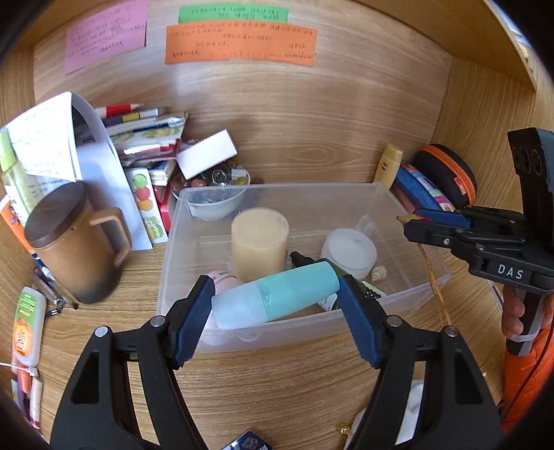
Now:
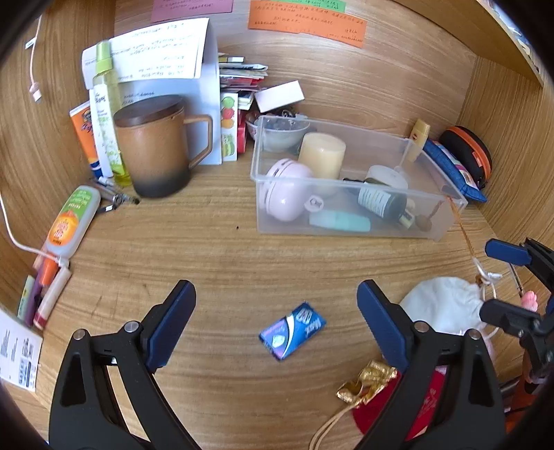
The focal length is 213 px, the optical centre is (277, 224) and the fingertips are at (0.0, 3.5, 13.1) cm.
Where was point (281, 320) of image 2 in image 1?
[229, 445]
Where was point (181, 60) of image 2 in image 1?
[59, 156]
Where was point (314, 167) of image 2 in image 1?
[249, 267]
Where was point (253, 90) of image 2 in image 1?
[166, 158]
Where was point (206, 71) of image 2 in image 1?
[101, 152]
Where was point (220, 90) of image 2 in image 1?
[125, 171]
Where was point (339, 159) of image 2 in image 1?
[280, 250]
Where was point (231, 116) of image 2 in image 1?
[147, 196]
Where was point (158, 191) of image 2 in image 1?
[91, 298]
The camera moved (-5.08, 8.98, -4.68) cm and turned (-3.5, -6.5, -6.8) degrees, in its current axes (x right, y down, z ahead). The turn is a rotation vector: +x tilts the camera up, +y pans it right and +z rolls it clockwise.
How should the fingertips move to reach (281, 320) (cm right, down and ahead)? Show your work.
Match in image 1: (229, 445)
Lens distortion: too large to triangulate
Depth by eye ≈ 15.4 cm
Right of the camera ≈ 0.3 cm
Down from the camera ≈ 7.5 cm
Offset = (right, down, depth) - fingertips = (0.3, 7.5, 15.4) - (0.0, 3.5, 13.1) = (0.3, 4.0, 2.3) cm
Between the fingers? no
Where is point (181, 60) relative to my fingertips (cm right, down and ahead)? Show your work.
Match in image 1: (59, 156)
Lens distortion: too large to triangulate
Depth by eye ≈ 15.1 cm
Right of the camera ≈ -9.6 cm
Down from the camera ≈ -16.6 cm
Offset = (right, down, depth) - fingertips = (-9.6, -16.6, 15.1) - (0.0, 3.5, 13.1) = (-9.6, -20.1, 2.0) cm
Between the fingers? no
